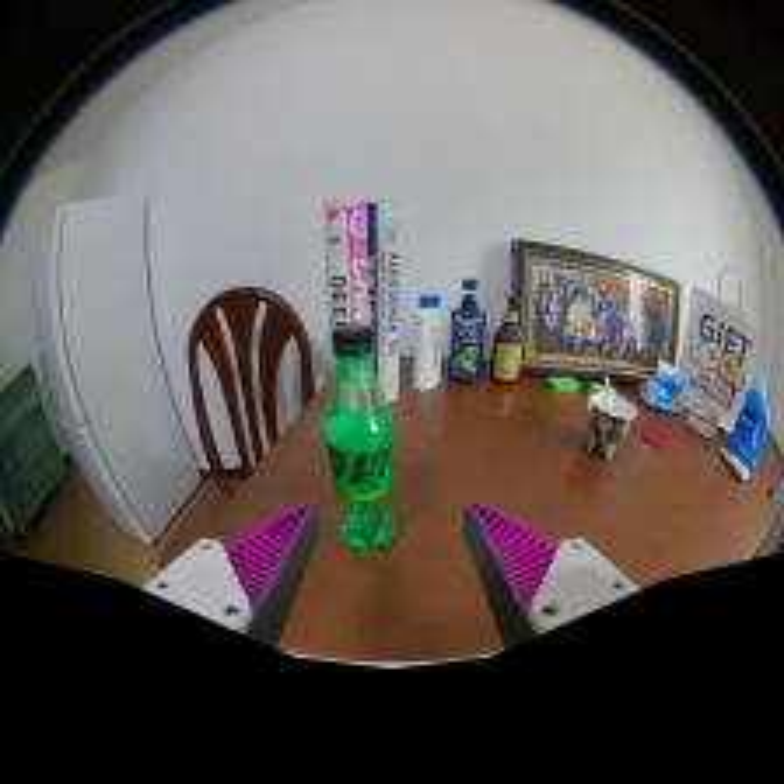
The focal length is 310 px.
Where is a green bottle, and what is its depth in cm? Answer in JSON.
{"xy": [358, 421], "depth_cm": 23.9}
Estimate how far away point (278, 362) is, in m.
0.808
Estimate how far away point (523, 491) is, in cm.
39.8
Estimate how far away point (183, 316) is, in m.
0.944
